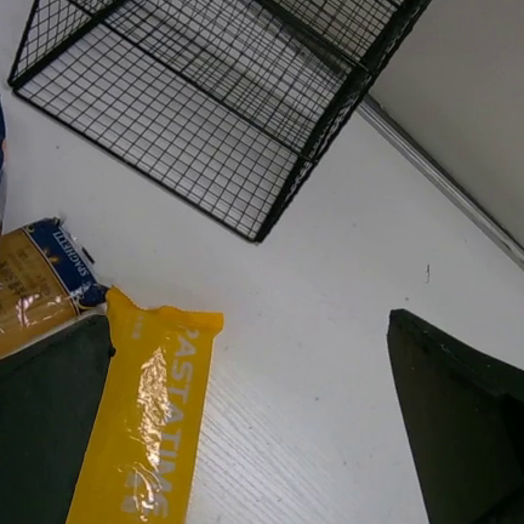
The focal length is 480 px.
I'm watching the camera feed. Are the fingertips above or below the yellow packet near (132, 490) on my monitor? In the image, the fingertips are above the yellow packet near (132, 490).
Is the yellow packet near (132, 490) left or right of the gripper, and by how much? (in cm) Around 7 cm left.
